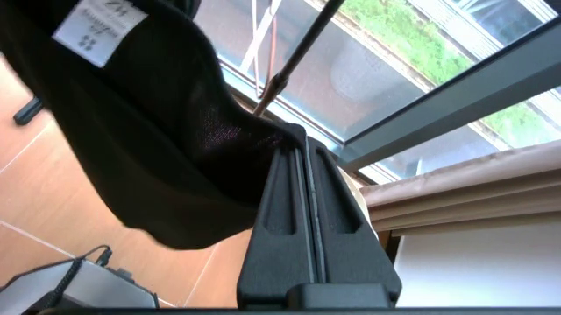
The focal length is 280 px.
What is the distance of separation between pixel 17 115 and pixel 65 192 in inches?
14.51

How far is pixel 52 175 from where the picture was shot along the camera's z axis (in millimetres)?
1113

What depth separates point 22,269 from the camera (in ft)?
3.284

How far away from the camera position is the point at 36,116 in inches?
45.53

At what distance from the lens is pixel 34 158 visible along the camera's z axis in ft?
3.629

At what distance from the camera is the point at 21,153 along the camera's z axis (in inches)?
43.08

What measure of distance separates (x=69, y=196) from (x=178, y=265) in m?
0.516

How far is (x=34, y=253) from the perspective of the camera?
1027mm

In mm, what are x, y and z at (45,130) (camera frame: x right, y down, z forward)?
(-961, -118, 1147)

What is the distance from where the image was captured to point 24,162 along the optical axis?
1092 millimetres

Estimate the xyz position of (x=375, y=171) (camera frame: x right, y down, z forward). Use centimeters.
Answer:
(57.5, 7.6, 168.3)

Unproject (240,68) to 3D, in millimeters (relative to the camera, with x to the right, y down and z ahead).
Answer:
(-203, -482, 1504)

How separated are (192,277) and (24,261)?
59.9 centimetres

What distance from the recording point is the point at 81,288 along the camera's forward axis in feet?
2.724

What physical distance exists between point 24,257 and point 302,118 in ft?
4.458

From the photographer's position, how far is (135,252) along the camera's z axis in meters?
1.149
